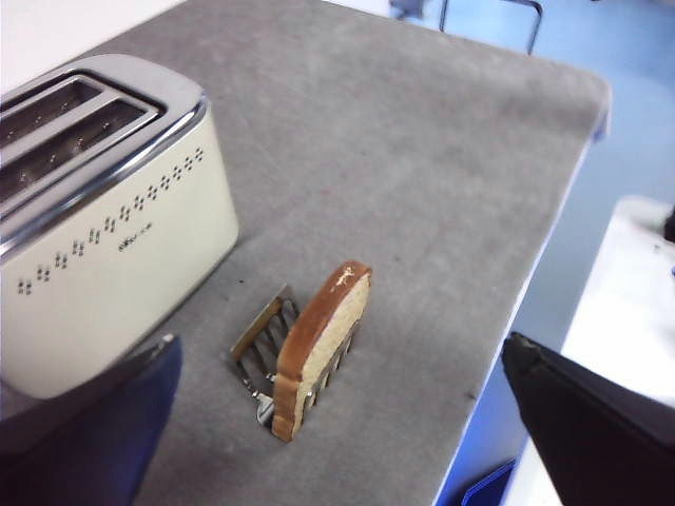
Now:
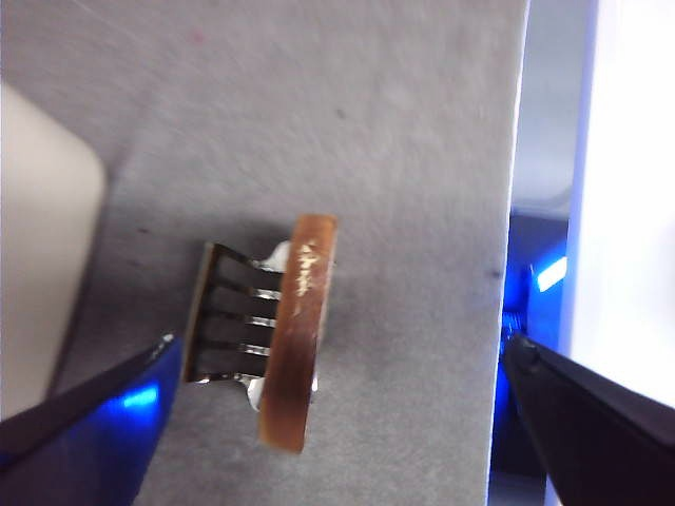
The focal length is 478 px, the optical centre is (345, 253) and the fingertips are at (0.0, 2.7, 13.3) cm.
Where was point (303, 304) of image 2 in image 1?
[329, 297]
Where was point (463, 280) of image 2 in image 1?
[445, 391]
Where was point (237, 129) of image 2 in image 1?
[327, 245]
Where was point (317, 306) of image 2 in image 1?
[334, 304]
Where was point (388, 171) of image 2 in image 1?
[416, 302]
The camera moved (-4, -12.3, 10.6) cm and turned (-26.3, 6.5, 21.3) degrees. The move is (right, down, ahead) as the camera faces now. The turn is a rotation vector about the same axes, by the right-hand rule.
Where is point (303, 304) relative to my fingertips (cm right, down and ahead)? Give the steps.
Match in image 1: (329, 297)
Lens distortion: small
Without the rotation = (329, 297) rotated by (26.3, -6.5, -21.3) degrees = (247, 88)
Parallax in y = 88 - 304 = -216 px
Pixels from centre = 88 - 253 = -165 px
Depth = (focal length * move down - pixels from centre * move ahead) / parallax = (478 * (-12.3) - (-165) * 10.6) / (-216) = (-5879.4 - (-1749)) / (-216) = -4130.4 / (-216) = 19.1 cm
Right of the camera = (x - centre x) * depth / focal length = (303 - 345) * 19.1 / 478 = -1.7 cm
Down from the camera = (y - centre y) * depth / focal length = (304 - 253) * 19.1 / 478 = 2.0 cm
From the fingertips = (right, down, depth) - fingertips = (-1.7, 2.0, 19.1) - (0.0, 2.7, 13.3) = (-1.7, -0.7, 5.8) cm
Between the fingers? no
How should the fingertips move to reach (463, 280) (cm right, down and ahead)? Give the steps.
Match in image 1: (445, 391)
Lens distortion: small
Without the rotation = (445, 391) rotated by (26.3, -6.5, -21.3) degrees = (391, 137)
Parallax in y = 137 - 280 = -143 px
Pixels from centre = 137 - 253 = -116 px
Depth = (focal length * move down - pixels from centre * move ahead) / parallax = (478 * (-12.3) - (-116) * 10.6) / (-143) = (-5879.4 - (-1229.6)) / (-143) = -4649.8 / (-143) = 32.5 cm
Right of the camera = (x - centre x) * depth / focal length = (463 - 345) * 32.5 / 478 = 8.0 cm
Down from the camera = (y - centre y) * depth / focal length = (280 - 253) * 32.5 / 478 = 1.8 cm
From the fingertips = (right, down, depth) - fingertips = (8.0, 1.8, 32.5) - (0.0, 2.7, 13.3) = (8.0, -0.9, 19.2) cm
Between the fingers? no
